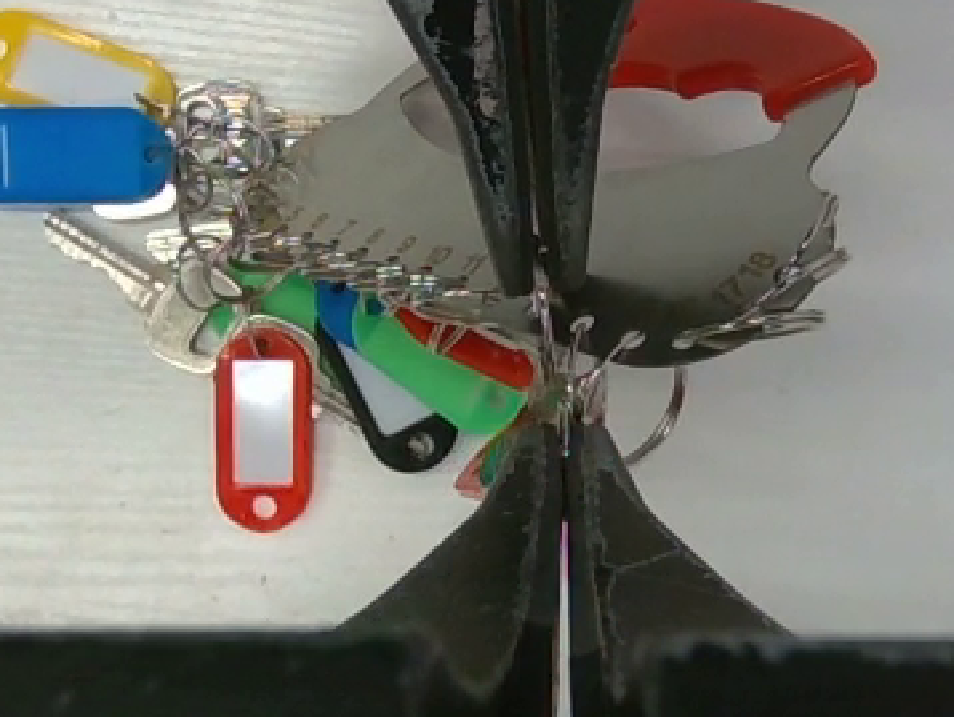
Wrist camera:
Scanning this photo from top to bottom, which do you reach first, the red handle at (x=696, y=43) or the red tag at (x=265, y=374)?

the red handle

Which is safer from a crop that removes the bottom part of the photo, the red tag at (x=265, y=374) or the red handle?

the red handle

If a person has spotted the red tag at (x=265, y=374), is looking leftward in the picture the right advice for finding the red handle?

no

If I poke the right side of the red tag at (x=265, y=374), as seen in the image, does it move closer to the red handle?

no

